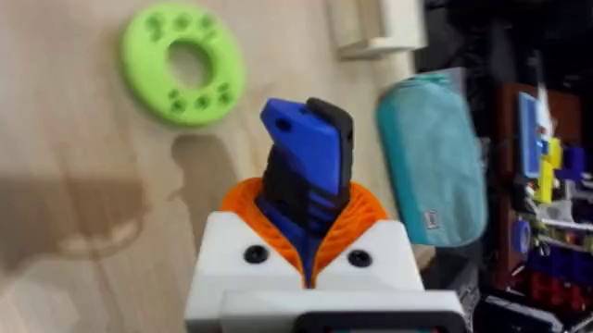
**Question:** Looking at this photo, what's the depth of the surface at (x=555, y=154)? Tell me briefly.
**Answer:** I'd estimate 150.3 cm.

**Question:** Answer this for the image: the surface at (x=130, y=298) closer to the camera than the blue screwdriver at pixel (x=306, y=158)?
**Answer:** no

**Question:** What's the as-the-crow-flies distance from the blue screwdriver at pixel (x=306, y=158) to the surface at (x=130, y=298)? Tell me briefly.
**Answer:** Just about 17.2 cm.

